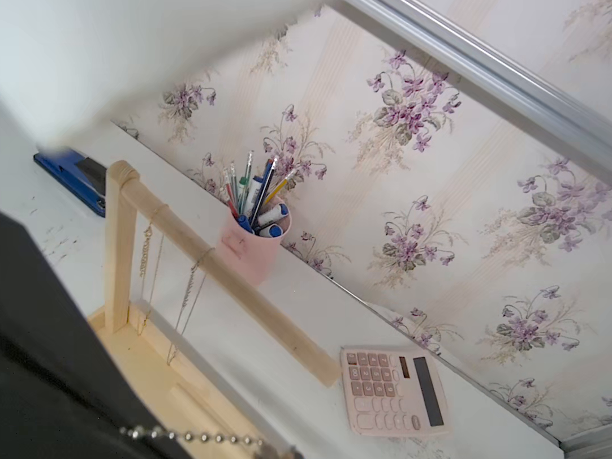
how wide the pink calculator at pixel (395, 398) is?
149 mm
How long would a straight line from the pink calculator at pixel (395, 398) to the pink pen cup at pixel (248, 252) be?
290 mm
